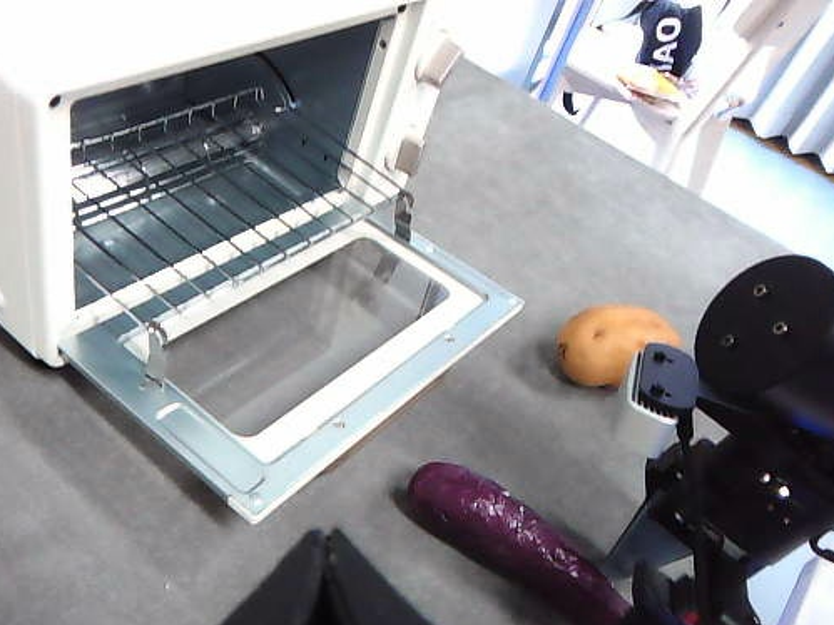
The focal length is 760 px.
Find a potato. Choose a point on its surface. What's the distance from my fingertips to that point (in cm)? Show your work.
Where the fingertips would meet: pixel (329, 584), depth: about 12.3 cm
Potato: pixel (599, 343), depth: about 55.3 cm
Ahead = object depth - fingertip depth = 55.3 - 12.3 = 43.0 cm
Right of the fingertips: about 19.9 cm
Down from the fingertips: about -7.2 cm
Straight-line distance = sqrt(ahead^2 + right^2 + down^2) = sqrt(43.0^2 + 19.9^2 + (-7.2)^2) = 47.9 cm
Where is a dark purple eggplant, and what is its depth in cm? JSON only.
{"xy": [462, 505], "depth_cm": 43.9}
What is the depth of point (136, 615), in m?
0.388
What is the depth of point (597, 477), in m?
0.527
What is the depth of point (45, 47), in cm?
33.6
